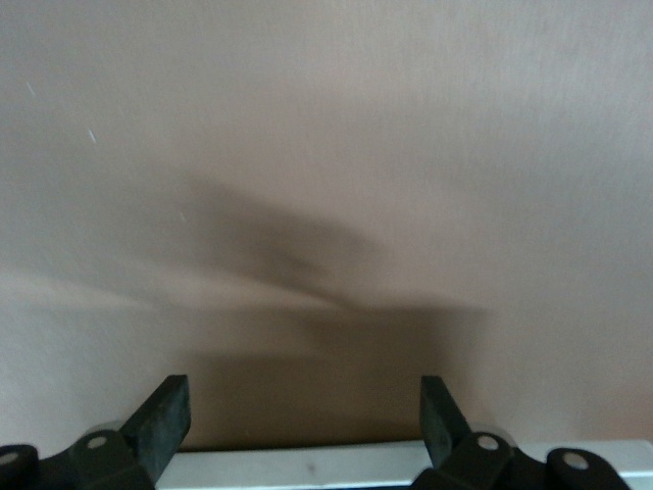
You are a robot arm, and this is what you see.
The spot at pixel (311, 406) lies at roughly 25 centimeters from the camera.
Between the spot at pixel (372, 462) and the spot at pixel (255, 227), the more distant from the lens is the spot at pixel (372, 462).
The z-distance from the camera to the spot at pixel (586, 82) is 15 centimeters.
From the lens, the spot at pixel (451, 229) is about 18 centimeters away.
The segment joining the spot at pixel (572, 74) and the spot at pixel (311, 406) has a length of 22 centimeters.
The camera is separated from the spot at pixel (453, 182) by 17 centimeters.
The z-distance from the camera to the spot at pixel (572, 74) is 15 centimeters.
